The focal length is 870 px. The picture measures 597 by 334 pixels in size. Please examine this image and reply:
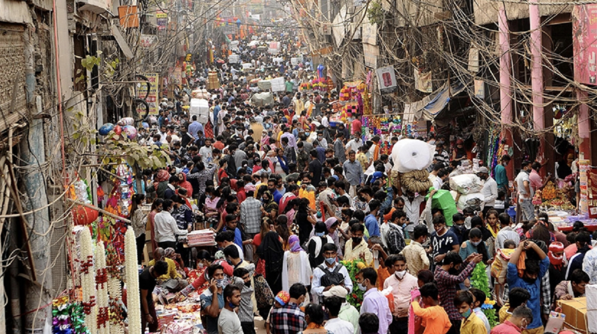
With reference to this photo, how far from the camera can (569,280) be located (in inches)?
364

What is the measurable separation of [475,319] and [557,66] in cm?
1110

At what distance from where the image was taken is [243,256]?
10977 mm

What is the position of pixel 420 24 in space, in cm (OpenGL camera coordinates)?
(318, 371, -2252)

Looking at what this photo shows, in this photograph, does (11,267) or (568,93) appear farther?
(568,93)

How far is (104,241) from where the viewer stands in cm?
984

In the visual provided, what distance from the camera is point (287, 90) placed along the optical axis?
139 ft

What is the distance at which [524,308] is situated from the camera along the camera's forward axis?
726 cm

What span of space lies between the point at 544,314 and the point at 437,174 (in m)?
5.15

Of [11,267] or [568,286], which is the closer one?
[11,267]

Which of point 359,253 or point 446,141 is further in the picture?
point 446,141

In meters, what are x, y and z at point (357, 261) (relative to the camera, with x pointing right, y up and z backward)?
(0.64, -1.02, -9.34)

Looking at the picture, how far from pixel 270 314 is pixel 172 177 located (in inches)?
245

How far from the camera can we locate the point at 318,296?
29.2 feet

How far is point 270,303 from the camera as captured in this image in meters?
9.55

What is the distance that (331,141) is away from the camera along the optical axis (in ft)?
80.1

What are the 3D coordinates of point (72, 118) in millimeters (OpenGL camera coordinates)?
(-2332, 504, -8938)

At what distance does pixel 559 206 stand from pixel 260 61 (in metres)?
46.1

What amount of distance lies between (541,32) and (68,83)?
9.38 meters

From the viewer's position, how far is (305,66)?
55094 millimetres

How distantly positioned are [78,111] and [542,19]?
9.38 m

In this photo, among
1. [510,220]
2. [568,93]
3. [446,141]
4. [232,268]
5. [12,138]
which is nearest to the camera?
[12,138]

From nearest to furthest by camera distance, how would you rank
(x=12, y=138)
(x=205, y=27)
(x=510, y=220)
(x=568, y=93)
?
(x=12, y=138) → (x=510, y=220) → (x=568, y=93) → (x=205, y=27)
